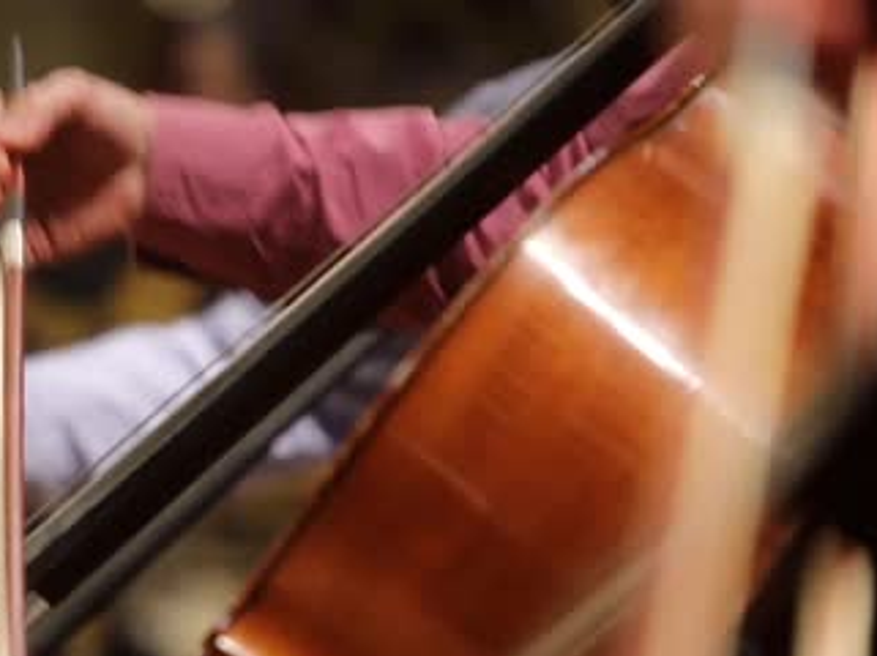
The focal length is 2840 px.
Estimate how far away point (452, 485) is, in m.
1.358
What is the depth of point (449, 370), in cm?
135.3
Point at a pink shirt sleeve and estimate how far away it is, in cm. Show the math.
Position in the image: (340, 179)
Opposite edges: (143, 217), (695, 75)
Span in pixels = sqrt((695 - 143)^2 + (217 - 75)^2) = 570 px
Real span: about 31.5 cm
Depth = focal length * real span / span in pixels = 2840 * 31.5 / 570 = 156.9 cm
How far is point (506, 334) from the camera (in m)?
1.359
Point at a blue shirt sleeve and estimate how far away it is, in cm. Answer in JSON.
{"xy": [121, 397], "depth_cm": 191.2}
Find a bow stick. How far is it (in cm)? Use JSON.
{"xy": [4, 460], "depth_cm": 137.7}
